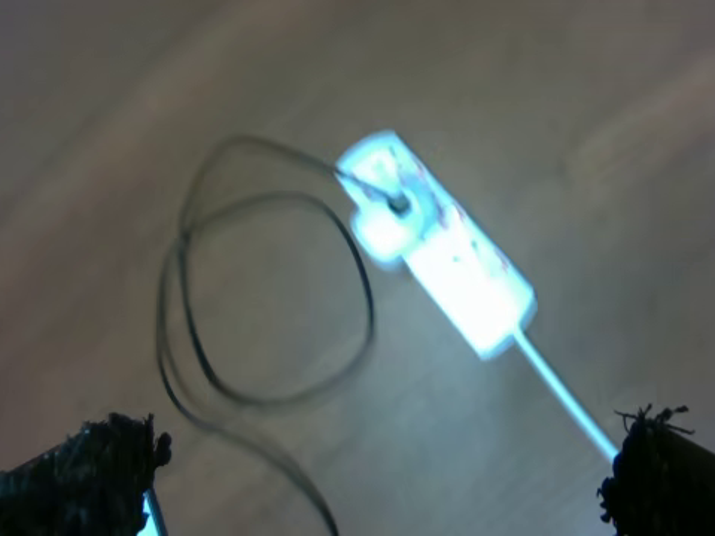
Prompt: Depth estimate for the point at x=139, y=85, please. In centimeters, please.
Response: 55.8 cm

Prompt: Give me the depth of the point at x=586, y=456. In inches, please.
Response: 14.6 in

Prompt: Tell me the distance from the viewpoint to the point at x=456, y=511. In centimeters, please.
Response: 39.7 cm

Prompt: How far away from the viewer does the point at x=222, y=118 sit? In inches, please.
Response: 20.3 in

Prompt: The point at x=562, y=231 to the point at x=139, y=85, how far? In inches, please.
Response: 18.9 in

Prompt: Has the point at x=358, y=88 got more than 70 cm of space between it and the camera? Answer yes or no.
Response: no

